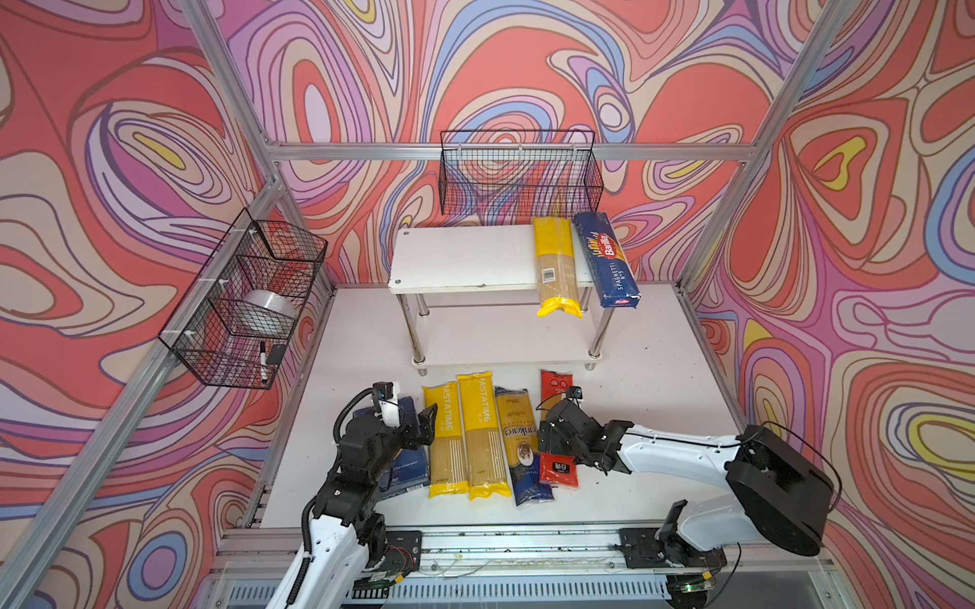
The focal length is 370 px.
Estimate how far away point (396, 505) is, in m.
0.817
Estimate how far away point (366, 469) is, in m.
0.604
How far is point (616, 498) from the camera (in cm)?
82.6
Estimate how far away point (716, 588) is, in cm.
70.4
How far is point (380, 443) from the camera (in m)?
0.633
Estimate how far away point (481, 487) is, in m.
0.811
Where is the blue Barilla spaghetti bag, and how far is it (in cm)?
(615, 292), 68.8 cm
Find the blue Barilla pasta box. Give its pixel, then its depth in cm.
(409, 469), 78.9 cm
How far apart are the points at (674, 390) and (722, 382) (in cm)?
17.9
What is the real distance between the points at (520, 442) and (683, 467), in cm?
40.6
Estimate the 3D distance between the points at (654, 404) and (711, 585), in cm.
39.3
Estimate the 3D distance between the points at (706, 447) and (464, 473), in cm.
51.0
